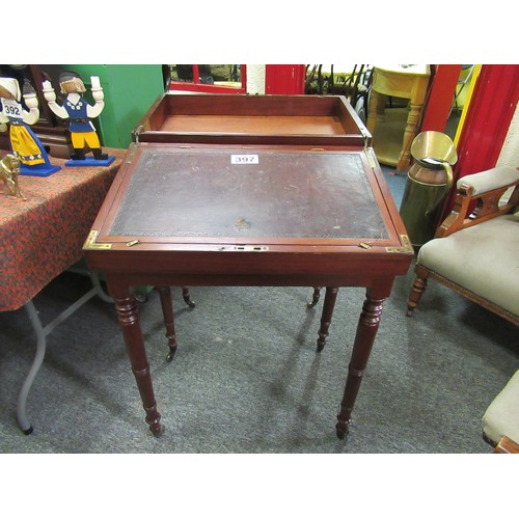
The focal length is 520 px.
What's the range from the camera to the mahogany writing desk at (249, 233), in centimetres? Somewhere near 103.3 cm.
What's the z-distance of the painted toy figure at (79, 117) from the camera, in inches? Estimated at 52.3 in.
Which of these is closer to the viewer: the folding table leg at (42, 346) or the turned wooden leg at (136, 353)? The turned wooden leg.
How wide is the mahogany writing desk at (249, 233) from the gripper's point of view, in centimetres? Something like 61.6 cm.
